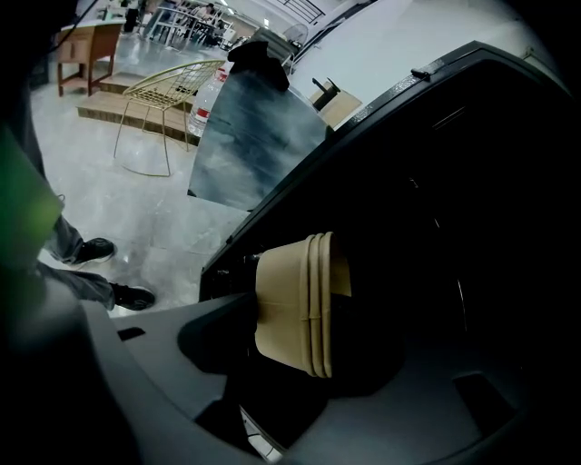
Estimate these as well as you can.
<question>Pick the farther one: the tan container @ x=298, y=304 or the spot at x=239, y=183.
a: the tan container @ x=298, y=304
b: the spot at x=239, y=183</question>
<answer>b</answer>
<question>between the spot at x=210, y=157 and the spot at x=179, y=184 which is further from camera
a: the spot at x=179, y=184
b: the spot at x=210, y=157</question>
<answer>a</answer>
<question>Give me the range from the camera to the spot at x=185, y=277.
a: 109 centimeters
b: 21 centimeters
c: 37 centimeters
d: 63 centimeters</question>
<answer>d</answer>
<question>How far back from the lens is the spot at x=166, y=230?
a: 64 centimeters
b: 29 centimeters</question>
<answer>a</answer>
